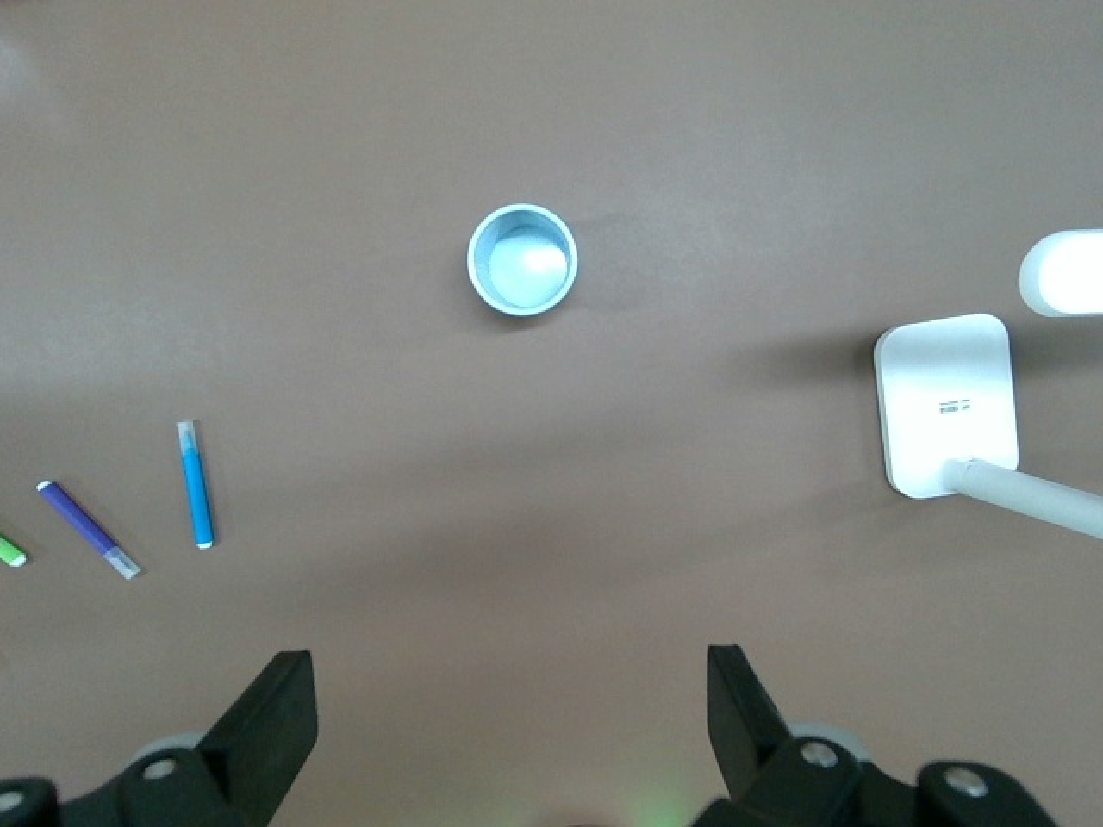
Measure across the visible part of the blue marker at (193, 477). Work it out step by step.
Physical size ~ 13.2 cm
Edges: (184, 421), (206, 548)
Apparent size = sqrt((206 - 184)**2 + (548 - 421)**2) = 129 px
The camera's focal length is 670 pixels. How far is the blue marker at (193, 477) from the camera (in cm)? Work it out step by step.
Depth = focal length * physical size / apparent size = 670 * 13.2 / 129 = 68.6 cm
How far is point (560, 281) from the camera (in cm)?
62.6
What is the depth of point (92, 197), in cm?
64.7
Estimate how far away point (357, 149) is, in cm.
63.1
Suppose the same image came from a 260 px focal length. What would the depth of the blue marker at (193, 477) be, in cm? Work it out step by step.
Depth = focal length * physical size / apparent size = 260 * 13.2 / 129 = 26.6 cm
